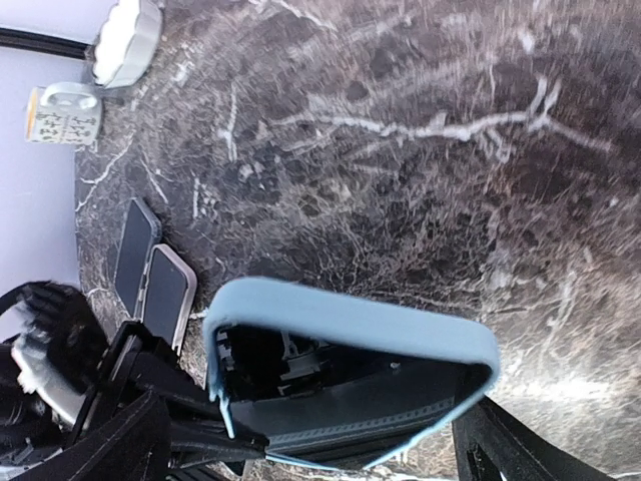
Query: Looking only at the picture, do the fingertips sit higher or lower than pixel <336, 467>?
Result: The fingertips are higher in the picture.
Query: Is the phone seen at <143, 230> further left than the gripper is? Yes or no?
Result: Yes
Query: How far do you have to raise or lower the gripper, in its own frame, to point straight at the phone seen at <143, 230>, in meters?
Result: It's 0.055 meters down.
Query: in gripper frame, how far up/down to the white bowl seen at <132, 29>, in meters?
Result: The gripper should go 0.177 meters up.
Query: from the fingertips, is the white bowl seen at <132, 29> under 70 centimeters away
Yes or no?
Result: Yes
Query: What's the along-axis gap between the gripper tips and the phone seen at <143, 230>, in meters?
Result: Estimated 0.261 meters.
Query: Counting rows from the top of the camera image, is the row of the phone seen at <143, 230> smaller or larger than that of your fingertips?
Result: The row number is smaller for the phone seen at <143, 230>.
